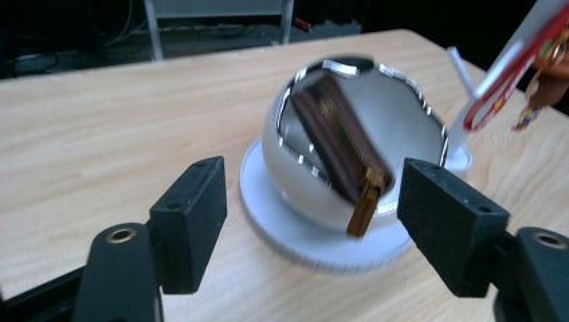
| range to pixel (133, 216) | 23.0 cm |
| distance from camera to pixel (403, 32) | 60.4 cm |
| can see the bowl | 1 |
